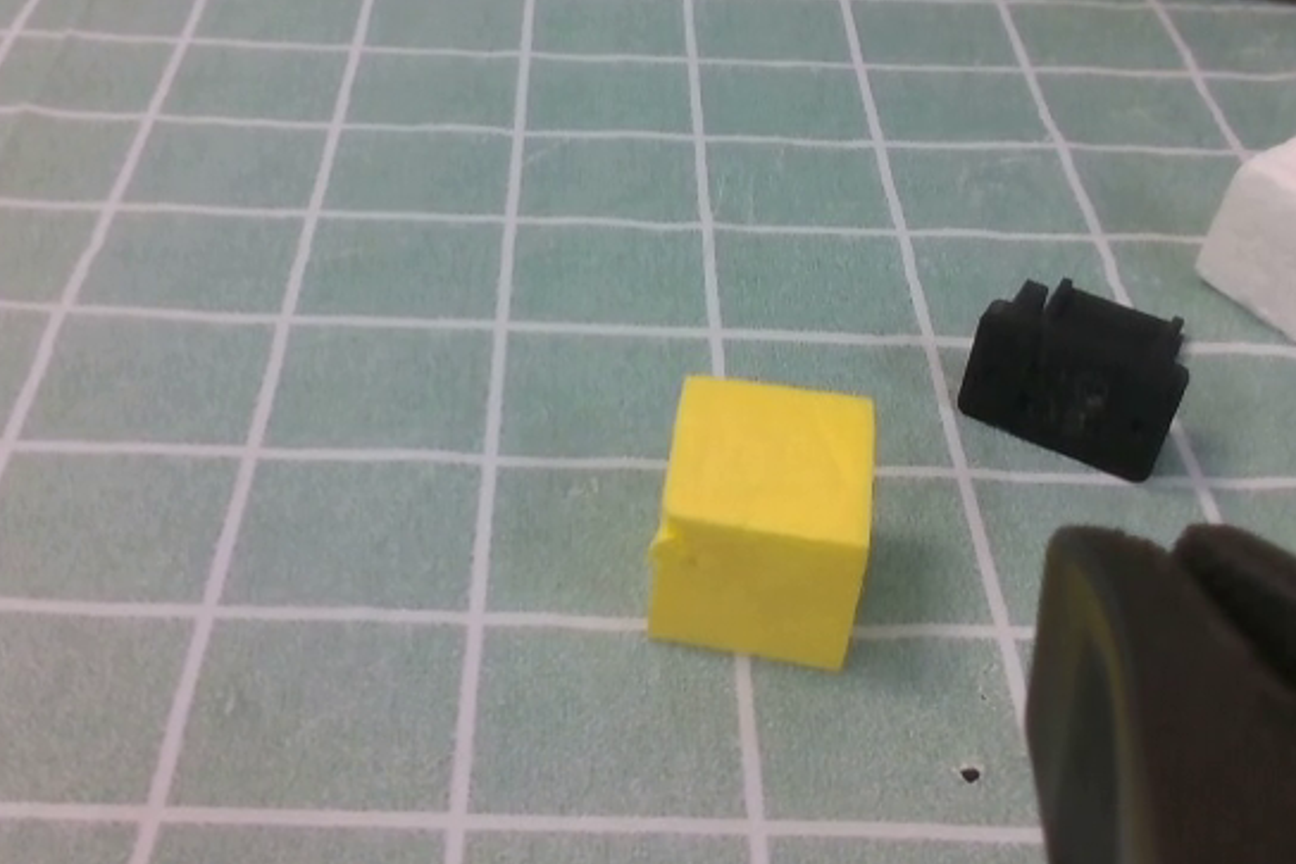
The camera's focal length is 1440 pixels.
the yellow block at (763, 515) width, estimated: 35 millimeters
shallower of the black bracket at (1073, 384) and the yellow block at (763, 515): the yellow block
true width of the black bracket at (1073, 384): 41 millimeters
